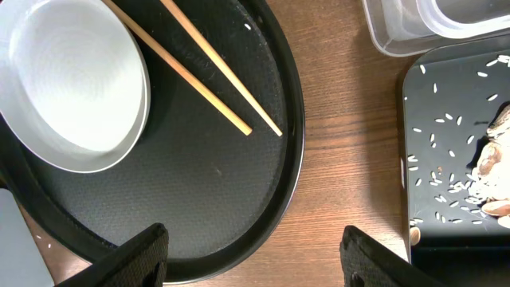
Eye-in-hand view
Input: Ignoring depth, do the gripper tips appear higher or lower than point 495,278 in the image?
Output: In the image, the gripper tips appear higher than point 495,278.
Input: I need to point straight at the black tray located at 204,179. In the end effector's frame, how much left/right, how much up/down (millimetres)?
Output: Move the gripper 52 millimetres left and 76 millimetres down.
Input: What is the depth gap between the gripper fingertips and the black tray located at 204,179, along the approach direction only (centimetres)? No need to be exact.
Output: Roughly 16 centimetres ahead of the tips.
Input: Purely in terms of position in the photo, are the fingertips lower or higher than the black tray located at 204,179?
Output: The fingertips are lower in the photo.
